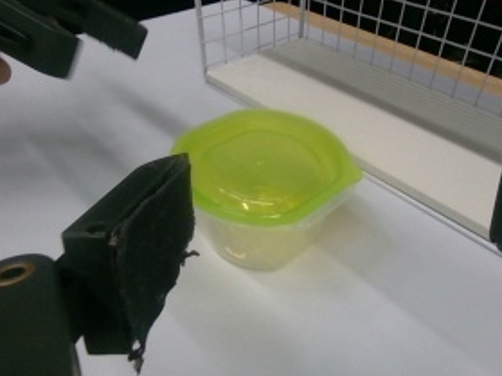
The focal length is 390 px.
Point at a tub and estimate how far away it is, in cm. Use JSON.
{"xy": [265, 179], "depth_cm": 22.4}
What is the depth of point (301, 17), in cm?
49.4
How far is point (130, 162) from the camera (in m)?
0.32
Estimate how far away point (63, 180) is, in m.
0.29
